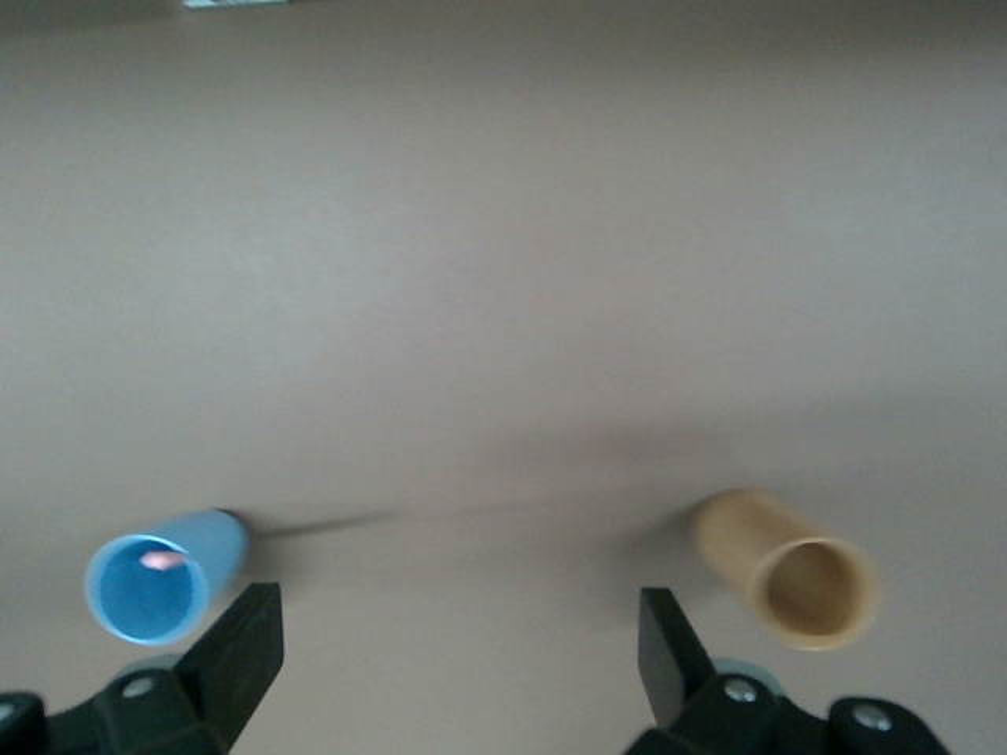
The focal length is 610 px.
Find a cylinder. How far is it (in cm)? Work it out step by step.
Position in the image: (806, 581)
Edge pixels: (720, 494), (860, 634)
Span in the image = √((860 − 720)² + (634 − 494)²) = 198 px
Actual span ≈ 15.1 cm
Depth = focal length × actual span ÷ span in the image = 610 × 15.1 ÷ 198 = 46.5 cm
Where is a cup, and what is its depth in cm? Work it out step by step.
Position in the image: (145, 604)
Edge pixels: (152, 527), (189, 631)
Span in the image = √((189 − 152)² + (631 − 527)²) = 110 px
Actual span ≈ 7.9 cm
Depth = focal length × actual span ÷ span in the image = 610 × 7.9 ÷ 110 = 43.8 cm
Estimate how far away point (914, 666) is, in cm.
54.6
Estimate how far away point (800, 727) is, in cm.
10.2
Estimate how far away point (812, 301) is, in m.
0.51
